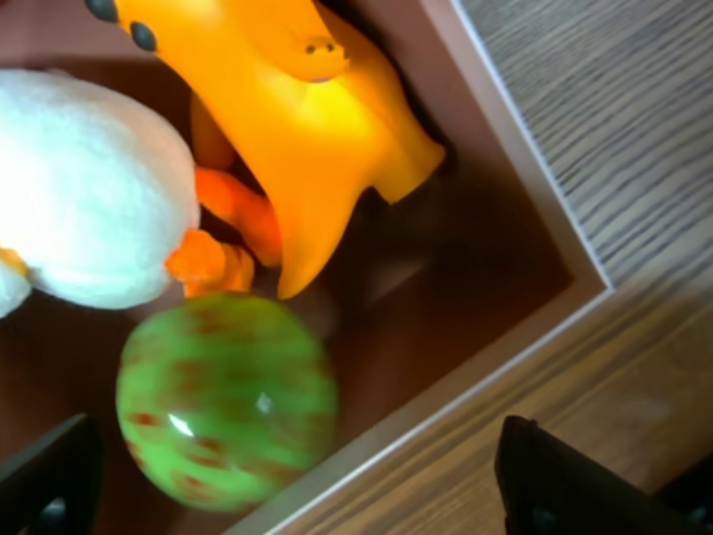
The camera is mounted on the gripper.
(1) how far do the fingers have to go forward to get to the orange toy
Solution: 2.9 in
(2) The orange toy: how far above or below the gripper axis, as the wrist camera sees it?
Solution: Up 2.4 in
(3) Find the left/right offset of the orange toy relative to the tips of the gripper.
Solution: Left 0.1 in
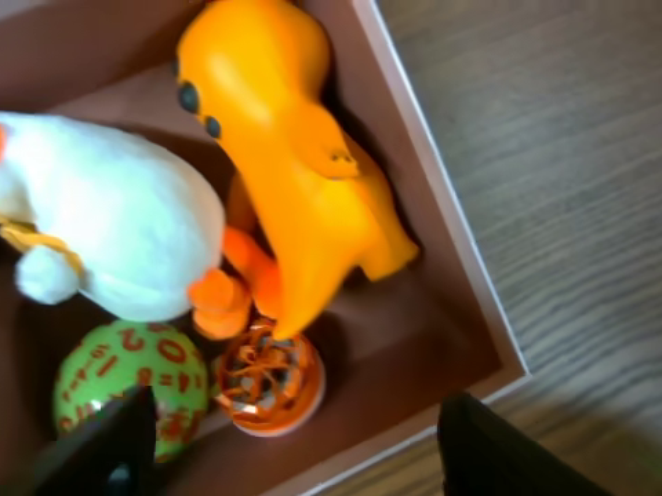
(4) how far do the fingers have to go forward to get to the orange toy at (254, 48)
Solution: 4.8 in
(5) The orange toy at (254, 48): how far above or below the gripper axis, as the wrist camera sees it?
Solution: Up 2.6 in
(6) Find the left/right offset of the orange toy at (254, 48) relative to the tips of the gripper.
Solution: Left 0.7 in
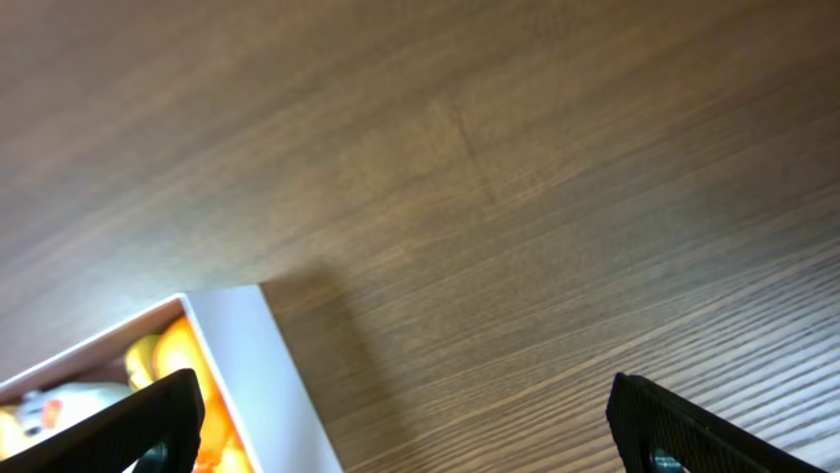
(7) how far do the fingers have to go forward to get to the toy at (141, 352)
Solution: 6.2 in
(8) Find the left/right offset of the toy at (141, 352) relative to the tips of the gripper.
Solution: Left 7.5 in
